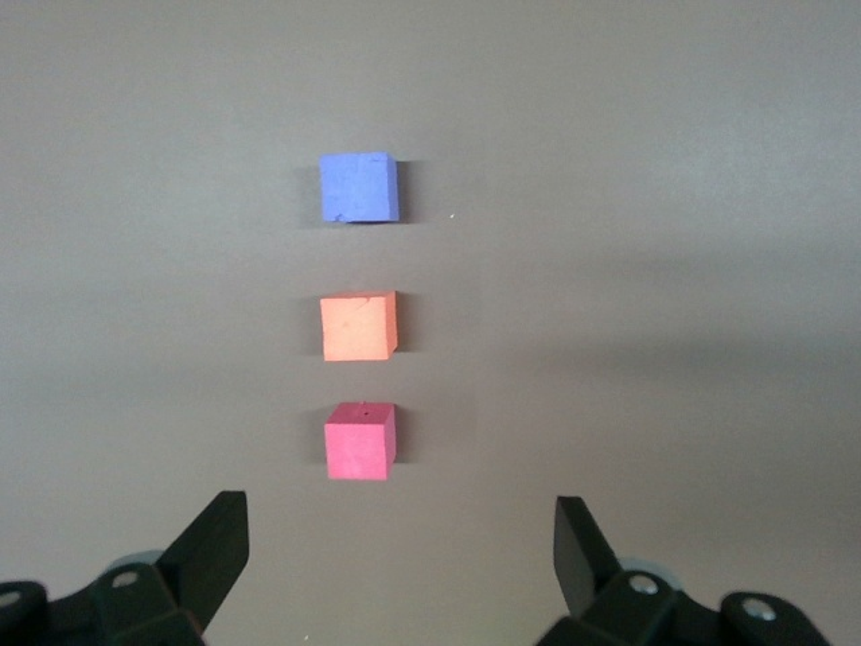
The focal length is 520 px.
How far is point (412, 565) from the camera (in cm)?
60.1
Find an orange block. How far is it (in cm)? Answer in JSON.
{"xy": [359, 322], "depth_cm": 48.8}
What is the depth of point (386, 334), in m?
0.490
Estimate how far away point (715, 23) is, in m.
0.465
